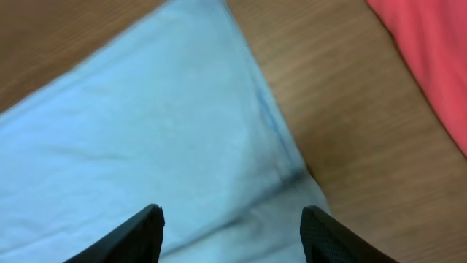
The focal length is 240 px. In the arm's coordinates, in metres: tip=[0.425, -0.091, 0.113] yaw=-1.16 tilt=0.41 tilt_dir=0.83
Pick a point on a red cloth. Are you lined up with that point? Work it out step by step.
Red cloth: at (425, 23)
Where the gripper would land: (255, 162)
Error right in the image ≈ 0.126 m
Error up in the image ≈ 0.111 m
Image right, in the arm's axes = (cos(yaw), sin(yaw)) = (cos(-1.16), sin(-1.16)) = (0.399, -0.917)
Image up, in the arm's axes = (-sin(yaw), cos(yaw)) = (0.917, 0.399)
Move = error right × image right + error up × image up = 0.126 × (0.399, -0.917) + 0.111 × (0.917, 0.399) = (0.152, -0.071) m
Target = tip + move = (0.425, -0.091) + (0.152, -0.071) = (0.577, -0.162) m
Distance to move = √(0.152² + (-0.071)²) = 0.168 m
Lined up (within 0.02 m)? 0.168 ≥ 0.02, so no
